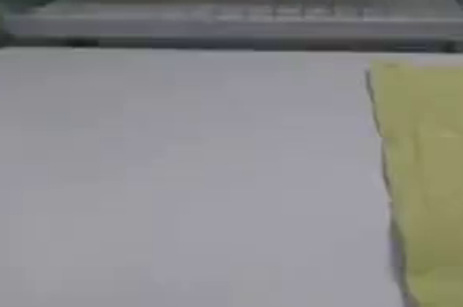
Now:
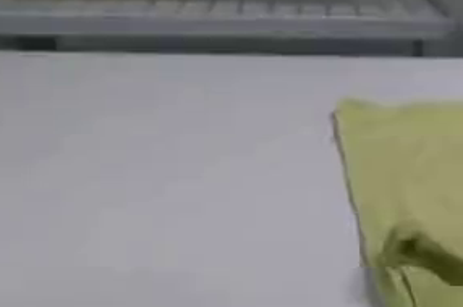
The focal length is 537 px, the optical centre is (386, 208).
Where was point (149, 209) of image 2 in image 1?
[186, 187]
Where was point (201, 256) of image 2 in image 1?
[232, 229]
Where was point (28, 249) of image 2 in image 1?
[76, 220]
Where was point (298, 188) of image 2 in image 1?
[325, 171]
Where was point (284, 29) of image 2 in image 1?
[318, 31]
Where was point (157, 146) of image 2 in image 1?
[195, 132]
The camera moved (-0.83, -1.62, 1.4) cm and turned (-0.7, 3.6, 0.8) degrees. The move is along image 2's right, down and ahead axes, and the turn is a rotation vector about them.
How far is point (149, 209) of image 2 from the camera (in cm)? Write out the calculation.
Match in image 1: (186, 187)
Lens distortion: small
Without the rotation = (186, 187) rotated by (0.7, -3.6, -0.8) degrees = (146, 183)
Parallax in y = 183 - 209 = -26 px
Pixels from centre = 183 - 208 = -25 px
Depth = (focal length × move down - pixels from centre × move ahead) / parallax = (537 × (-1.62) - (-25) × 1.4) / (-26) = (-869.94 - (-35)) / (-26) = -834.94 / (-26) = 32.1 cm
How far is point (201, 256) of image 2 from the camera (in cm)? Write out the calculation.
Match in image 1: (232, 229)
Lens distortion: small
Without the rotation = (232, 229) rotated by (0.7, -3.6, -0.8) degrees = (195, 225)
Parallax in y = 225 - 256 = -31 px
Pixels from centre = 225 - 208 = 17 px
Depth = (focal length × move down - pixels from centre × move ahead) / parallax = (537 × (-1.62) - 17 × 1.4) / (-31) = (-869.94 - 23.8) / (-31) = -893.74 / (-31) = 28.8 cm
